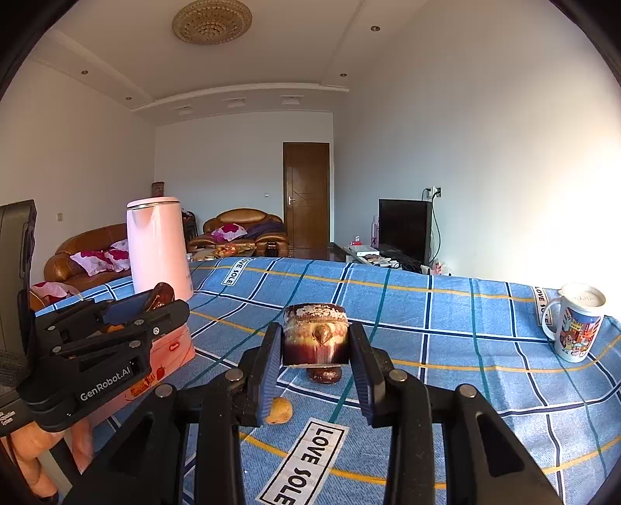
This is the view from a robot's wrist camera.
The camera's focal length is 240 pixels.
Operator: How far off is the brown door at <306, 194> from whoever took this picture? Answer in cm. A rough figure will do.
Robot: The depth is 435 centimeters.
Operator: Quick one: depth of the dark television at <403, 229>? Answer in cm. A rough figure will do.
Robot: Roughly 174 centimeters.
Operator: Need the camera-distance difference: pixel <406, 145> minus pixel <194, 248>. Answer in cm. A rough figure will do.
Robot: -142 centimeters, approximately.
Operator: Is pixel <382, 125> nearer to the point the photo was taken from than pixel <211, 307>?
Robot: no
